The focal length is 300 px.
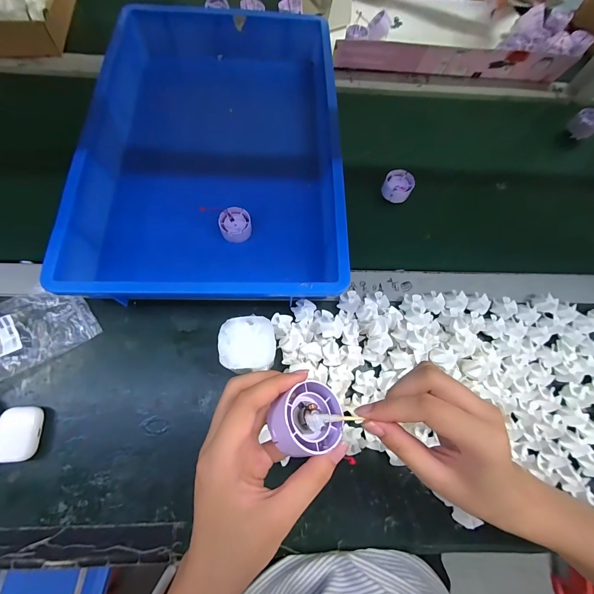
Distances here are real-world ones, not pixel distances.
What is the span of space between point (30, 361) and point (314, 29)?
71.9 centimetres

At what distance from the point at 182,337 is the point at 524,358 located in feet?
1.532

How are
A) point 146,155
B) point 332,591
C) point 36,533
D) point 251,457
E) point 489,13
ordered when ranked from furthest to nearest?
point 489,13, point 146,155, point 332,591, point 36,533, point 251,457

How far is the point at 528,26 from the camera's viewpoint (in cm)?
66.3

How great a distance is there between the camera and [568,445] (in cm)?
37.2

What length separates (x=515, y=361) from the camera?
40.1 centimetres

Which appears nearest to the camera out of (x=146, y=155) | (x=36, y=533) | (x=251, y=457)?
(x=251, y=457)

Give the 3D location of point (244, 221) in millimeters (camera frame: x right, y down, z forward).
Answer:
(-79, -115, 452)

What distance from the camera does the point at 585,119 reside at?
56.6 cm

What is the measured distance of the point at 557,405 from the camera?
0.385 metres

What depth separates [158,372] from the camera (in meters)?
0.395

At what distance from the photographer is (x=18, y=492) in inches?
13.59

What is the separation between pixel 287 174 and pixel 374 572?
60.5 cm

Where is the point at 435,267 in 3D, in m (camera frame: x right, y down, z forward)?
(0.247, -0.053, 0.534)

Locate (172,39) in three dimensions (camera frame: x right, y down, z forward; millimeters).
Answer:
(-235, -487, 563)

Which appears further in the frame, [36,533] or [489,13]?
[489,13]

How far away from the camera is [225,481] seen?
0.178 meters

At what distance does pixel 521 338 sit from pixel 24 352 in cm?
66.8

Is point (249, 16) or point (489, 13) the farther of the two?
point (489, 13)

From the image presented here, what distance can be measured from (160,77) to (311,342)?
0.614 meters

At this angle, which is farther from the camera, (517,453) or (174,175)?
(174,175)

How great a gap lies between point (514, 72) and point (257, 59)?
52.7 cm

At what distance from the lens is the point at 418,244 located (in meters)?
0.536
